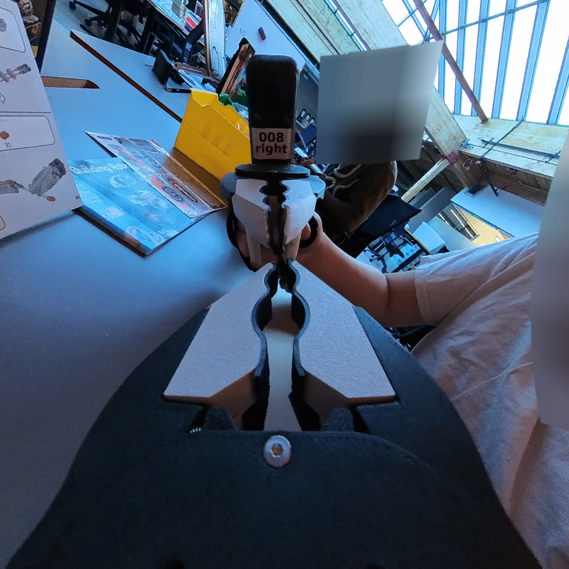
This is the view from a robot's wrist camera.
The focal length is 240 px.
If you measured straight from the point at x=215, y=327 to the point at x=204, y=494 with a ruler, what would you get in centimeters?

4.9

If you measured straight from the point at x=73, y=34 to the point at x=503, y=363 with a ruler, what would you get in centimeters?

102.1

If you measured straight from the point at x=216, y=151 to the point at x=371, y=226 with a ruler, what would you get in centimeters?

105.9

